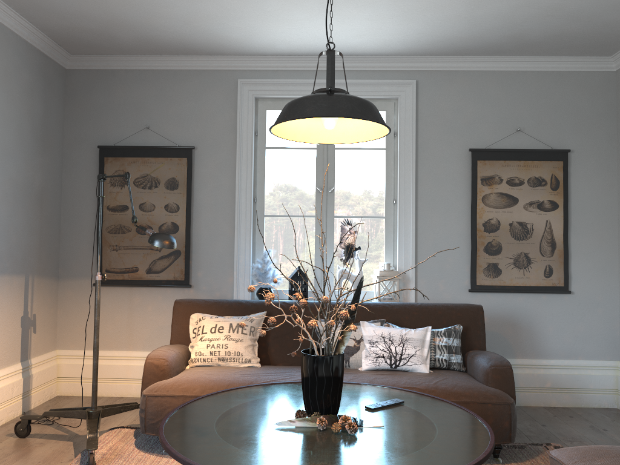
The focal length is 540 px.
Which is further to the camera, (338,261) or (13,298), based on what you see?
(338,261)

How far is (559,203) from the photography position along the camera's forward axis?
4.22 m

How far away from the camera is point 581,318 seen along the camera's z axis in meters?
4.22

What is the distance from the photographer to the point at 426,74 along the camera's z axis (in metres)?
4.34

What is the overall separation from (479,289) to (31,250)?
3399 millimetres

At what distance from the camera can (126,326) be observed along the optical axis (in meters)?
4.32

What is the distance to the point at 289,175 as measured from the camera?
14.4ft

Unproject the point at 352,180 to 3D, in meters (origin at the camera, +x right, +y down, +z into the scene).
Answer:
(0.34, -0.39, 4.37)

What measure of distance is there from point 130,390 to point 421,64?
3.48 m

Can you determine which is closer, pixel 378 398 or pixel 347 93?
pixel 347 93

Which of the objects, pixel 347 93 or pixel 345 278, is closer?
pixel 347 93

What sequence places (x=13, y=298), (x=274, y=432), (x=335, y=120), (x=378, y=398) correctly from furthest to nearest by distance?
(x=13, y=298)
(x=378, y=398)
(x=335, y=120)
(x=274, y=432)

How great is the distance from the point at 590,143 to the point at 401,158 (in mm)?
1505

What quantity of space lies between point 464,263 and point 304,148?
1.58 metres

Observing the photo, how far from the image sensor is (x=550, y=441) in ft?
11.1

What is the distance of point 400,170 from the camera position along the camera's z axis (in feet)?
14.1

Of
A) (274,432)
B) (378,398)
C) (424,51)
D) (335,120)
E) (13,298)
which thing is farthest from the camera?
(424,51)

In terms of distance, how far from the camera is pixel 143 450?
120 inches

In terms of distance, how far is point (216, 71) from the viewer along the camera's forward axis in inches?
173

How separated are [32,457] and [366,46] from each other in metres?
3.49

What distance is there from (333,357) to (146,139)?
2.95m

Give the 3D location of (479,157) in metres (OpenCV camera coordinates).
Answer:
(1.34, -0.57, 4.25)

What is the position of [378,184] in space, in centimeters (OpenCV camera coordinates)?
(55, -36, 436)
